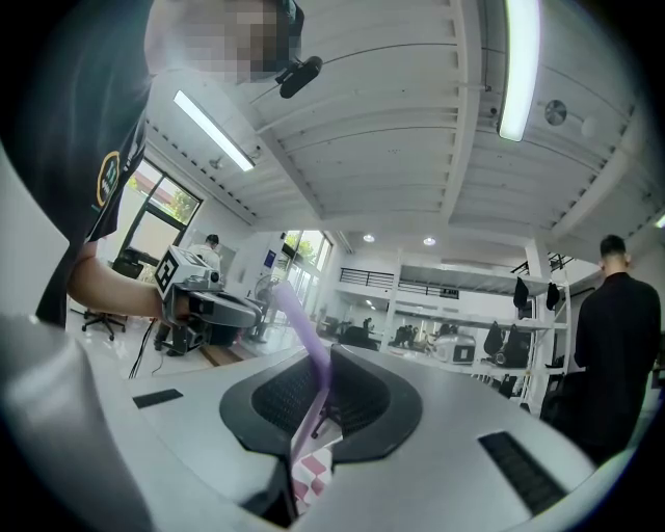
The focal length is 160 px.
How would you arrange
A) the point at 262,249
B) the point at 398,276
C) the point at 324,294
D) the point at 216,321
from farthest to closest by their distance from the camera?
the point at 324,294 > the point at 262,249 > the point at 398,276 > the point at 216,321

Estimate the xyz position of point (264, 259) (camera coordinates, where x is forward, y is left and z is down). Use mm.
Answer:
(4492, 2009, -150)

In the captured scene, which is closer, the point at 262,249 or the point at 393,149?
the point at 393,149

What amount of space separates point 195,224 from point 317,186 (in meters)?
2.748

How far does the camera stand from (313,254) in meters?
5.963

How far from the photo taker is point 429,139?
1233 millimetres

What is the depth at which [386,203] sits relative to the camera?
7.782 ft

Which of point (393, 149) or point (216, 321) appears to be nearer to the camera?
point (216, 321)

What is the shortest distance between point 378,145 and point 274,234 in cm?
405.3

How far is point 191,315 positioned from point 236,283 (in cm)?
407.7

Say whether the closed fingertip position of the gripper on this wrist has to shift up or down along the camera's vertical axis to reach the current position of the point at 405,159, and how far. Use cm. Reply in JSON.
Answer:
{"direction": "up", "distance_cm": 129.8}

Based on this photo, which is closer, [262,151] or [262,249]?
[262,151]

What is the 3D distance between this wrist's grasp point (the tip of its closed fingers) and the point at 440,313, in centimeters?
145.3

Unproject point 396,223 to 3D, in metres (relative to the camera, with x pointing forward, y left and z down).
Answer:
(2.370, -1.033, -0.645)

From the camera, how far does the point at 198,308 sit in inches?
7.91

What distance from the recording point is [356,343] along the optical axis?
188.2 centimetres

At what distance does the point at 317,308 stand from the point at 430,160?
551.3 cm

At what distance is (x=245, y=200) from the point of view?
129.88 inches

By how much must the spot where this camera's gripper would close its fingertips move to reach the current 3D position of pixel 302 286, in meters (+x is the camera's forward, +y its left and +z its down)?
(5.802, 1.092, 0.788)

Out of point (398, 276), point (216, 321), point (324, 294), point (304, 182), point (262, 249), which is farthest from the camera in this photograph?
point (324, 294)

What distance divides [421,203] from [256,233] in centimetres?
405.3

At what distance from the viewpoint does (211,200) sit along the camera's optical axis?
2949mm

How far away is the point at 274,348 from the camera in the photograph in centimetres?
318.6

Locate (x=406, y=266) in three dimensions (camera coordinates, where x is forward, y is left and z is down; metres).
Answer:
(1.513, -0.764, 0.023)

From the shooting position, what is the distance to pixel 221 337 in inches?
9.32

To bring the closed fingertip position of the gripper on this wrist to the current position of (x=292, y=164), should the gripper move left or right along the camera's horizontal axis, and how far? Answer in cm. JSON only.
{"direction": "left", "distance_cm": 57.4}

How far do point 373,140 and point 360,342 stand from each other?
7.933 feet
